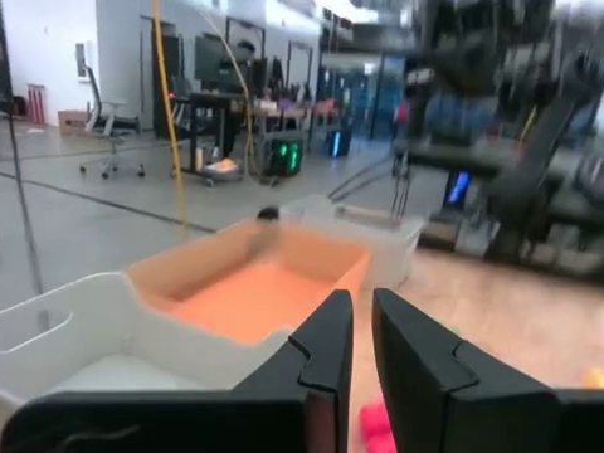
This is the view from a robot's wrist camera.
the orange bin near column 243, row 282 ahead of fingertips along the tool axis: 15 in
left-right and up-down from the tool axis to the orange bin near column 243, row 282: 4 in left; 7 in down
